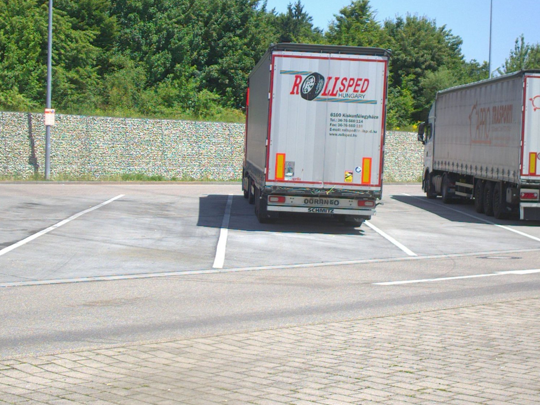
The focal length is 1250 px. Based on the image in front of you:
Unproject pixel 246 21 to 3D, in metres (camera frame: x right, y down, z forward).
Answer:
(-1.12, -8.69, 60.32)

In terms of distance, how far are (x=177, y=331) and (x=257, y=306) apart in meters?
2.32

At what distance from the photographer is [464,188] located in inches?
1676

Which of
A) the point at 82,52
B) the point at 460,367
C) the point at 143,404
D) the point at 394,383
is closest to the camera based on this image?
the point at 143,404

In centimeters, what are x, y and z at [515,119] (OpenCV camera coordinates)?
(670, -225, 3416)

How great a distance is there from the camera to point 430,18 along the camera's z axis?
74.9 meters

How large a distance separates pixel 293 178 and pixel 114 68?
99.4 ft

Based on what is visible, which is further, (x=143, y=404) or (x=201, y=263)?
(x=201, y=263)

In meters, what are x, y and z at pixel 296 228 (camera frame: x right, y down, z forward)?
(0.59, 0.57, 27.43)

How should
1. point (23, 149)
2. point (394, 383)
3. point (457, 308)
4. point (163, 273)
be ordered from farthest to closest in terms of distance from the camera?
point (23, 149) → point (163, 273) → point (457, 308) → point (394, 383)

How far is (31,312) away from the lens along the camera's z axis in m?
12.9

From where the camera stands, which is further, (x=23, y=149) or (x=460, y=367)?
(x=23, y=149)

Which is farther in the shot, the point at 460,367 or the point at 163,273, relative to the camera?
the point at 163,273

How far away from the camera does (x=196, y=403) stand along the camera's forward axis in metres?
7.43

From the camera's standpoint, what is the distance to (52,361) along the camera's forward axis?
8.59 m

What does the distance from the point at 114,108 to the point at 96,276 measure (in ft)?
120

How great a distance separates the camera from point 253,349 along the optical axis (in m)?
9.51

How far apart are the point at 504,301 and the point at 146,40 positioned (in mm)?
43577

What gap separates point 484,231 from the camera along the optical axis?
29.5m

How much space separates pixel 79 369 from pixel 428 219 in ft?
83.4

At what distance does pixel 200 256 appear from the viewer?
20673 millimetres

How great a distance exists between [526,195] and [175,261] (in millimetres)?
15695

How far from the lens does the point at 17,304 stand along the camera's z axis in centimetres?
1361
